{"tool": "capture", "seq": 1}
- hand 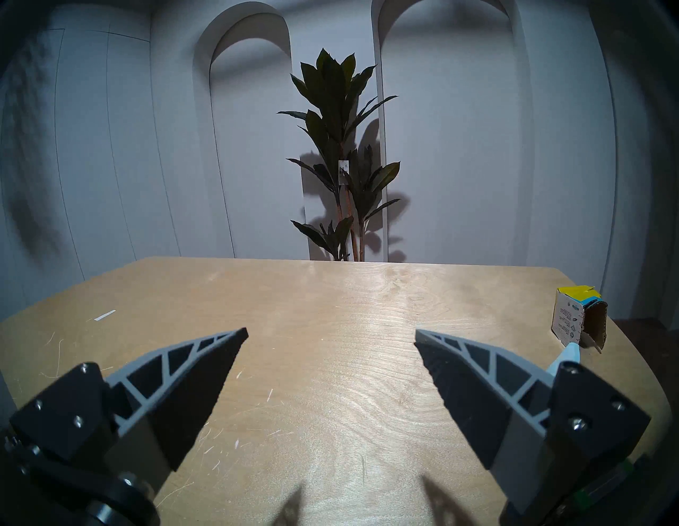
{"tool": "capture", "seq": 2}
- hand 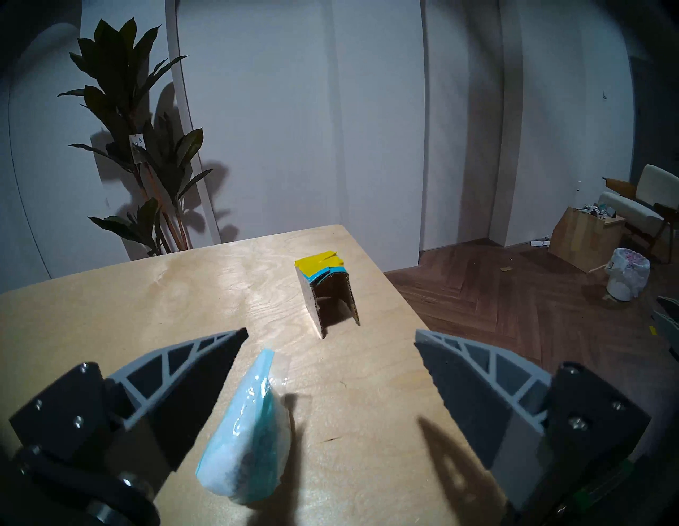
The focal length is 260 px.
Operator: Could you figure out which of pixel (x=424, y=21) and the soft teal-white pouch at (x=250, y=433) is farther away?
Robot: pixel (x=424, y=21)
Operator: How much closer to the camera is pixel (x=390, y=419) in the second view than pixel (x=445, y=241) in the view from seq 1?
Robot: 143.8 cm
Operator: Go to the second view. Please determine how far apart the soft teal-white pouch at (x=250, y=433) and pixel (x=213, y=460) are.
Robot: 2.4 cm
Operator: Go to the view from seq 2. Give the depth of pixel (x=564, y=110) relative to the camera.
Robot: 155.6 cm
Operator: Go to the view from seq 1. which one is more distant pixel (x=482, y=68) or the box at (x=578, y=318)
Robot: pixel (x=482, y=68)
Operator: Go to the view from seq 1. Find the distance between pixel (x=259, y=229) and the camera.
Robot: 201.9 cm
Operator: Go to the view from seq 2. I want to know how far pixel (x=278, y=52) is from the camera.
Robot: 124.1 cm
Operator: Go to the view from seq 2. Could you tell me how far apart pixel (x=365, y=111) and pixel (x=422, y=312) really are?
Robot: 111.4 cm
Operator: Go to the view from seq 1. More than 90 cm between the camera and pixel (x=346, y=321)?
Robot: no
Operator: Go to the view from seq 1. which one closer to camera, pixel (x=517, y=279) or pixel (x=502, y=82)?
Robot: pixel (x=517, y=279)
